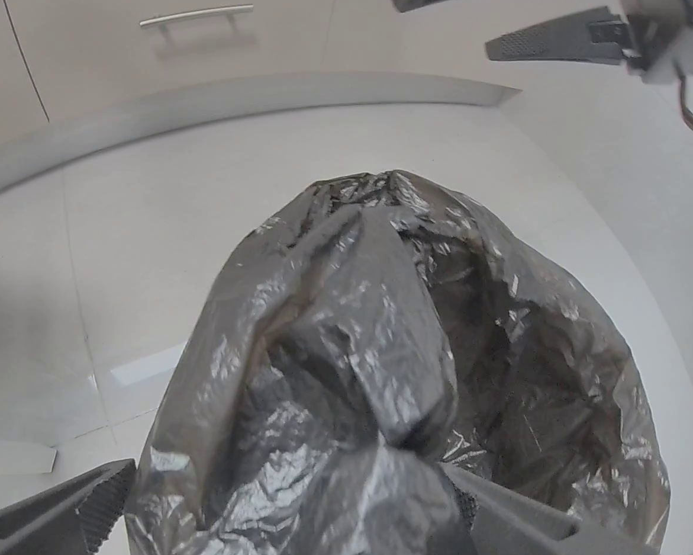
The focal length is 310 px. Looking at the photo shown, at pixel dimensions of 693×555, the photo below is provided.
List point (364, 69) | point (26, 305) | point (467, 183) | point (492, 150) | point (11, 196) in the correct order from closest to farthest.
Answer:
point (26, 305)
point (11, 196)
point (364, 69)
point (467, 183)
point (492, 150)

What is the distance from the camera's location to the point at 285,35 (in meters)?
0.426

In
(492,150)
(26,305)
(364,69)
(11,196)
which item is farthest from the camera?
(492,150)

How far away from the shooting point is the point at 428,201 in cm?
13.9

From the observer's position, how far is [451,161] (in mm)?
681

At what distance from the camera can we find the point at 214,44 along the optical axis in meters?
0.372

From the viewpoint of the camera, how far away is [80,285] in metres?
0.295

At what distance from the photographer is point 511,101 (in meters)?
0.975

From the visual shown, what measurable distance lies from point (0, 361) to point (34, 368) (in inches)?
2.25

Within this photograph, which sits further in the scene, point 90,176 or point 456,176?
point 456,176

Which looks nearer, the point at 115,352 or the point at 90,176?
the point at 115,352

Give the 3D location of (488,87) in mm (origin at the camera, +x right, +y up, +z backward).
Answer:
(464, 592, -881)

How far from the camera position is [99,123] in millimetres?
375

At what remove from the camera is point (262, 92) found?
53.7 cm

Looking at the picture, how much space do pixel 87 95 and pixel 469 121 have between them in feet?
3.039

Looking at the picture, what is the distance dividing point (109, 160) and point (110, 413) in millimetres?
429

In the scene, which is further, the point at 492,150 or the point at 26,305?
the point at 492,150

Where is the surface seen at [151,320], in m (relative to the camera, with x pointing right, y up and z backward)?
(-0.223, -0.046, -0.305)

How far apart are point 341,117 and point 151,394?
646mm

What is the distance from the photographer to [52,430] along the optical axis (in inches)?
7.90

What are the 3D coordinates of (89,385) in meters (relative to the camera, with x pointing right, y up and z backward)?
(-0.274, -0.113, -0.241)

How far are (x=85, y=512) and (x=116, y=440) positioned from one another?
267 mm

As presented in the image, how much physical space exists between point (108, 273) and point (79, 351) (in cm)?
10.9
